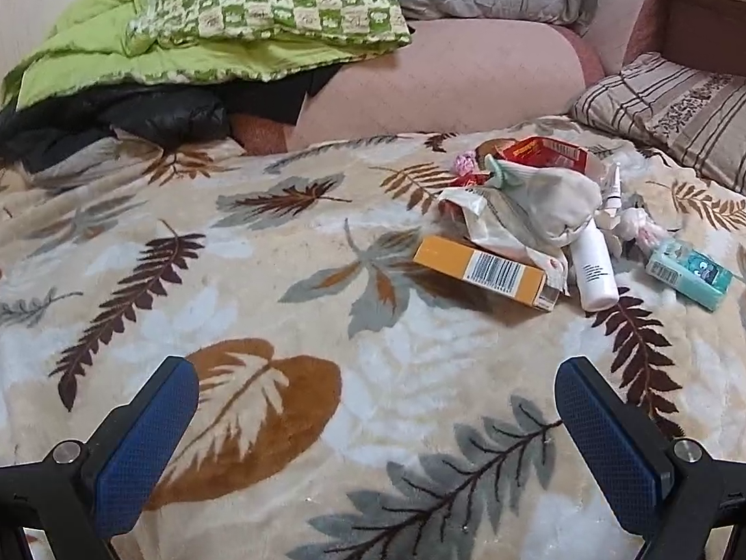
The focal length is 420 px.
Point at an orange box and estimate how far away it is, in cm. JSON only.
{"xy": [483, 272], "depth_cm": 28.7}
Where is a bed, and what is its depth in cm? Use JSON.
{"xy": [270, 262], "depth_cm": 35.2}
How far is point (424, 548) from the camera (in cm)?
14.4
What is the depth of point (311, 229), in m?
0.395
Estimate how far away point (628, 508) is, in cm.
6.2
